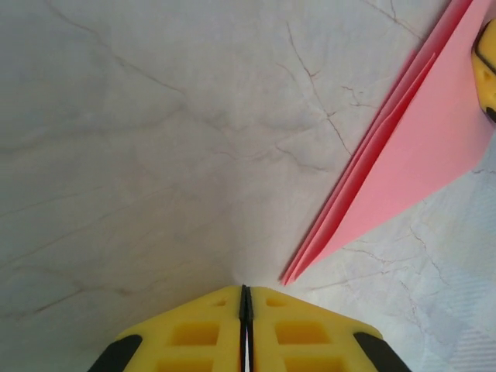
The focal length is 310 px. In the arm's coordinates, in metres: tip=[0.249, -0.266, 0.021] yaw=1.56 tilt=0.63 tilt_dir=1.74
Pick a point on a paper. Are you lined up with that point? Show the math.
Paper: pixel (429, 133)
Where the gripper would land, going straight down: (236, 293)
Offset right in the image: about 0.098 m
Offset up in the image: about 0.041 m
Image right, in the arm's axes = (cos(yaw), sin(yaw)) = (cos(1.56), sin(1.56)) = (0.011, 1.000)
Image up, in the arm's axes = (-sin(yaw), cos(yaw)) = (-1.000, 0.011)
Move = offset right * image right + offset up * image up = 0.098 * (0.011, 1.000) + 0.041 * (-1.000, 0.011) = (-0.040, 0.098) m
New position = tip + move = (0.249, -0.266) + (-0.040, 0.098) = (0.209, -0.168) m
Length of the move = sqrt((-0.040)^2 + 0.098^2) = 0.106 m
Lined up (within 0.02 m)? 0.106 >= 0.02, so no
